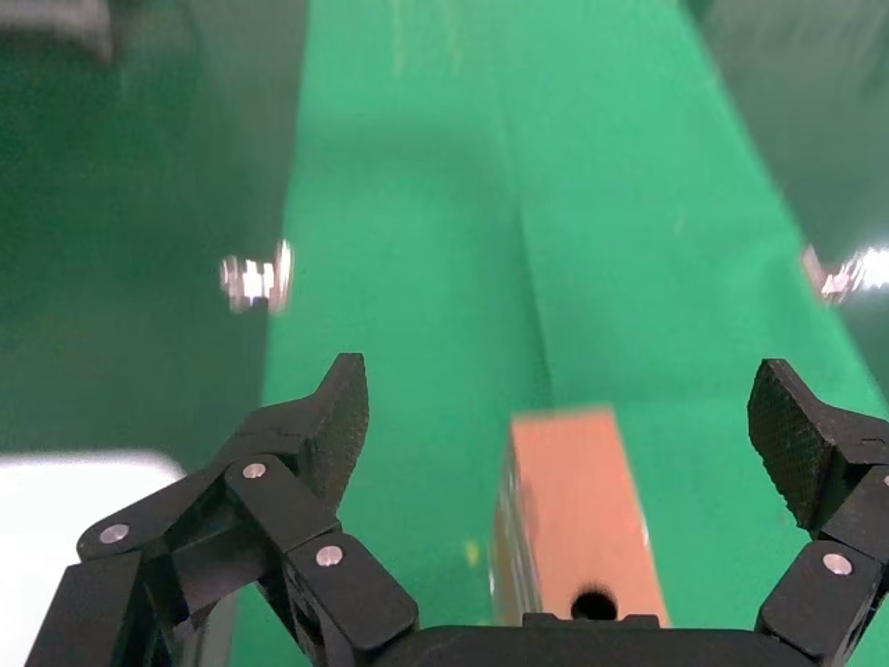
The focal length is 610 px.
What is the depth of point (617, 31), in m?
0.90
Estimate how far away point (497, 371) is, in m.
0.57
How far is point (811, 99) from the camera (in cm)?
84.2
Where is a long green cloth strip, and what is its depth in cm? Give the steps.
Pixel: (543, 235)
Edges: (288, 310), (833, 315)
Size in pixels = sqrt((833 - 288)**2 + (315 - 310)**2) = 545 px
Physical size ~ 56.0 cm
Distance from the camera = focal length * physical size / size in pixels = 610 * 56.0 / 545 = 62.7 cm
